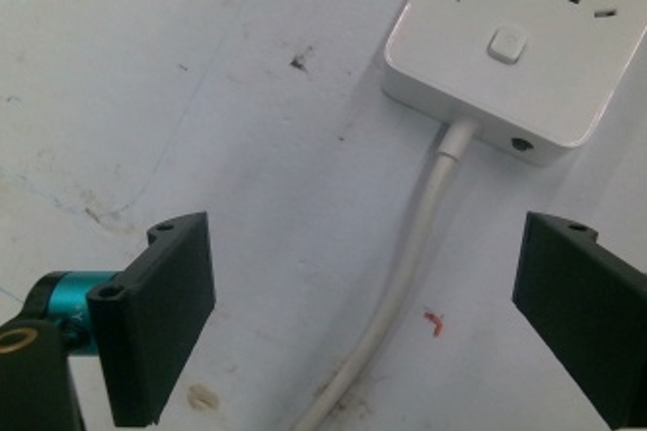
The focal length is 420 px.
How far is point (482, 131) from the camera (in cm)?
17.8
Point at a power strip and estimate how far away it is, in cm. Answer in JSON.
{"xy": [511, 63], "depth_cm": 16.1}
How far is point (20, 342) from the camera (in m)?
0.067
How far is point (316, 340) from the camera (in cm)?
19.1
